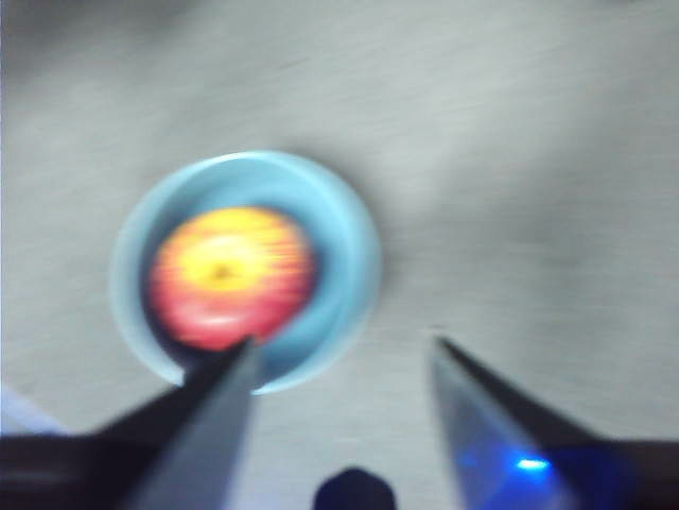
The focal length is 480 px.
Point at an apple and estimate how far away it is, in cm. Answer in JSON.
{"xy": [231, 273], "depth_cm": 22.4}
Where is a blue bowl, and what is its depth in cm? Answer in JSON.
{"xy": [291, 185], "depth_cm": 26.4}
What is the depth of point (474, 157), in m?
0.304
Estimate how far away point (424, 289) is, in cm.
29.6
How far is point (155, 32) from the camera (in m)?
0.297
